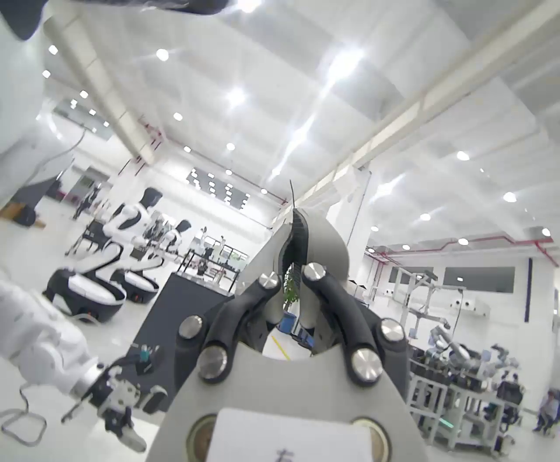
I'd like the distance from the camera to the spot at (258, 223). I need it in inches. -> I'd say 268.2 in.
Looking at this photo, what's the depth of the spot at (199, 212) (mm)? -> 6133 mm or so.
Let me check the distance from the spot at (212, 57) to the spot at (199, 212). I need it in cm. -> roughly 408.5 cm
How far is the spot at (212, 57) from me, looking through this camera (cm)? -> I'd say 309.7 cm.
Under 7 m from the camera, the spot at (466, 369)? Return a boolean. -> True
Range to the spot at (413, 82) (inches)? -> I'd say 99.2 in.
